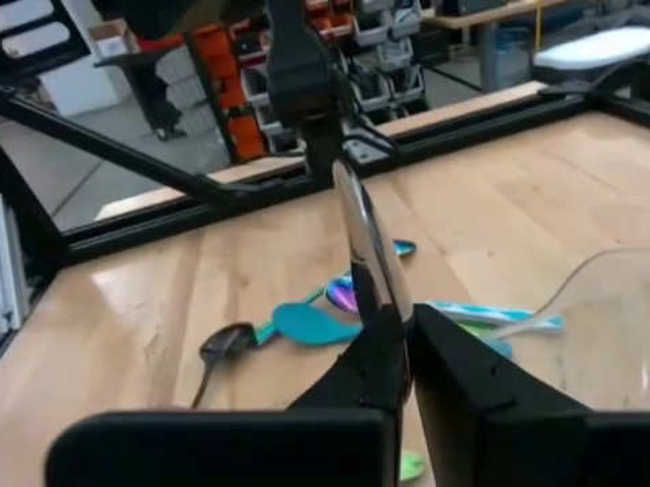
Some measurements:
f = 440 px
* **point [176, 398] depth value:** 0.328 m
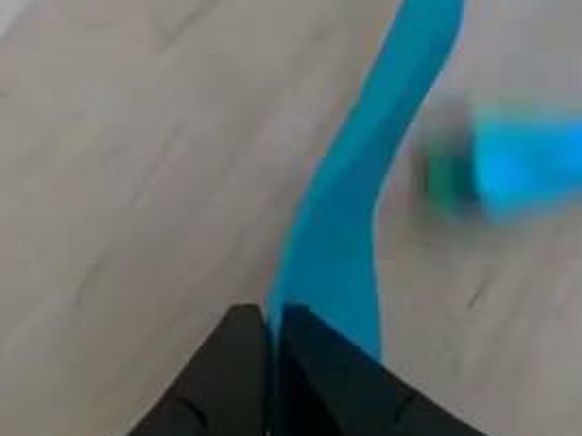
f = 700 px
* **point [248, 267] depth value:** 0.110 m
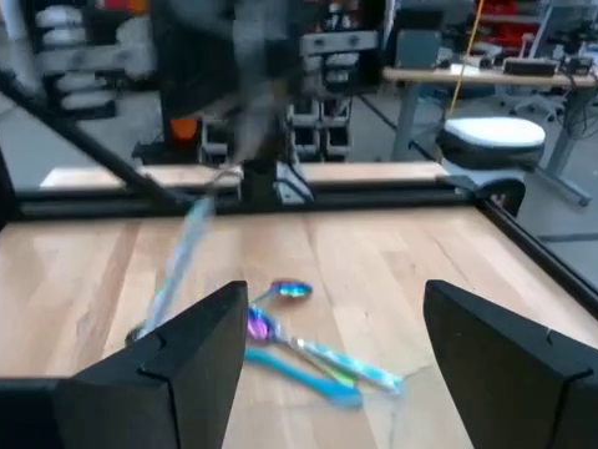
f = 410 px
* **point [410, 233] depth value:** 0.596 m
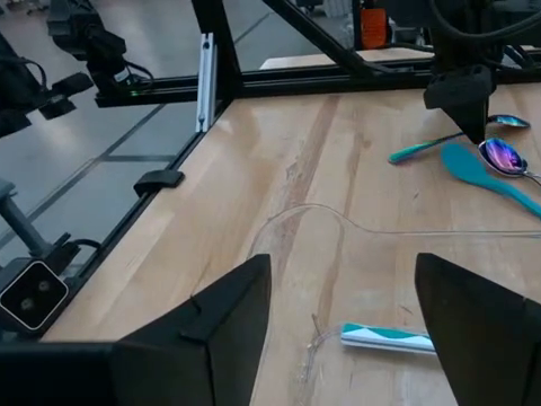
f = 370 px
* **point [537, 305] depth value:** 0.066 m
